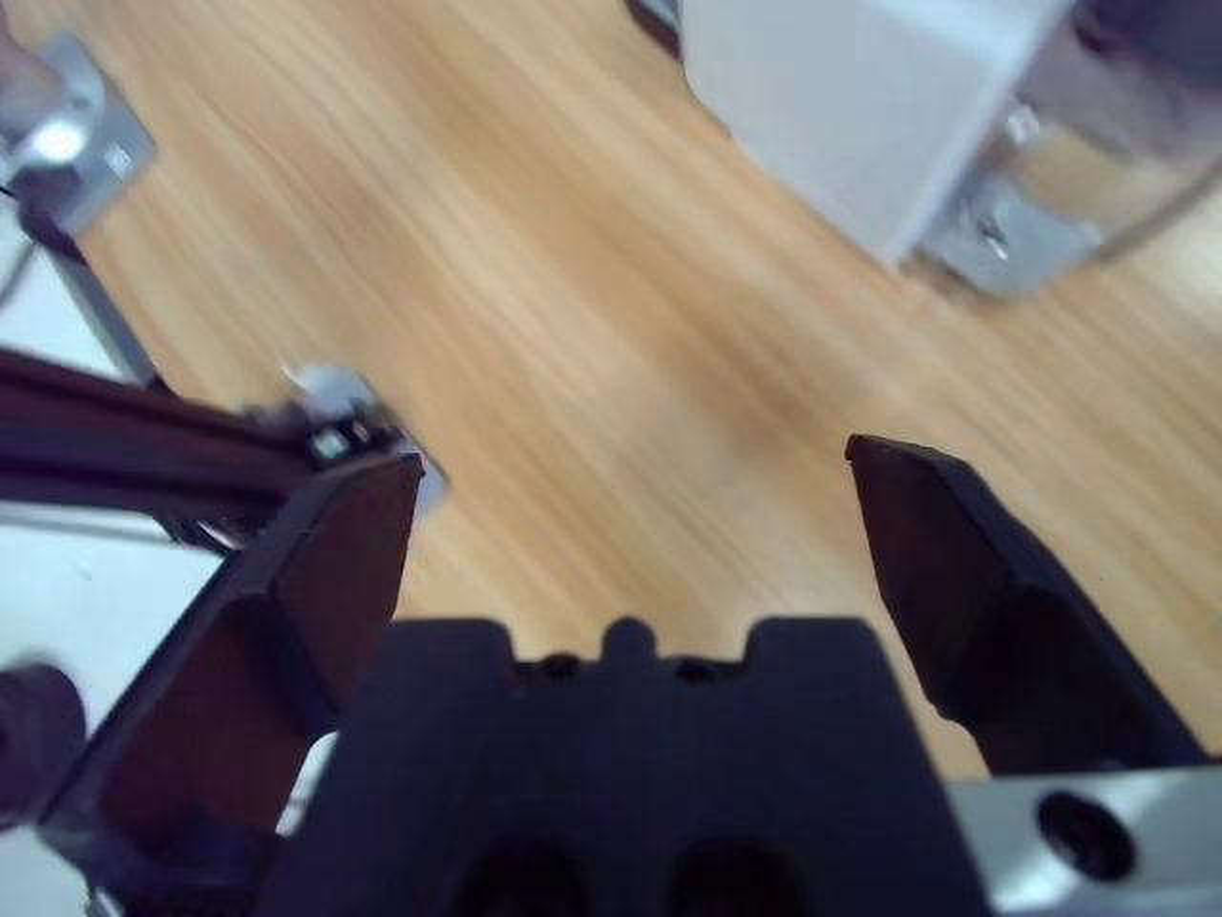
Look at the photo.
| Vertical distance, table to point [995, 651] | 23.6 centimetres |
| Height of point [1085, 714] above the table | 24.9 centimetres |
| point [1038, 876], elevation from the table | 27.4 centimetres |
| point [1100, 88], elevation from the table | 15.0 centimetres |
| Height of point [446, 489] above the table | 0.0 centimetres |
